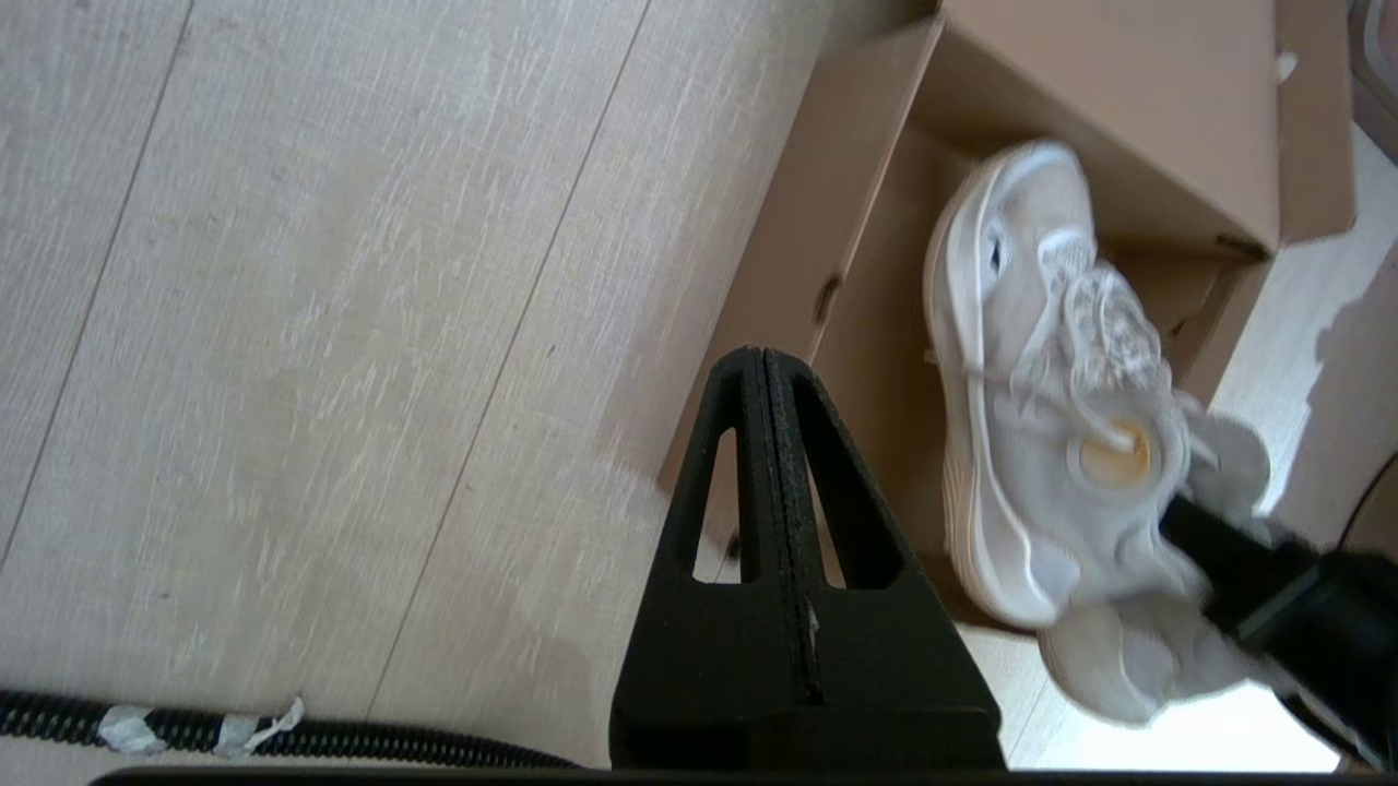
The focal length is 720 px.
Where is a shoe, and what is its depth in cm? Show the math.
Pixel: (1070, 443)
Edges: (1035, 142), (1081, 602)
Span in pixels = sqrt((1081 - 1035)^2 + (602 - 142)^2) = 462 px
True span: about 28.2 cm
Depth = focal length * true span / span in pixels = 720 * 28.2 / 462 = 43.9 cm
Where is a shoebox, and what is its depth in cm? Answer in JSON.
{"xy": [1192, 91], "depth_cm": 48.9}
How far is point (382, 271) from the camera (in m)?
0.42
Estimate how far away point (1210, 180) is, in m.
0.49
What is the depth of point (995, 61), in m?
0.40
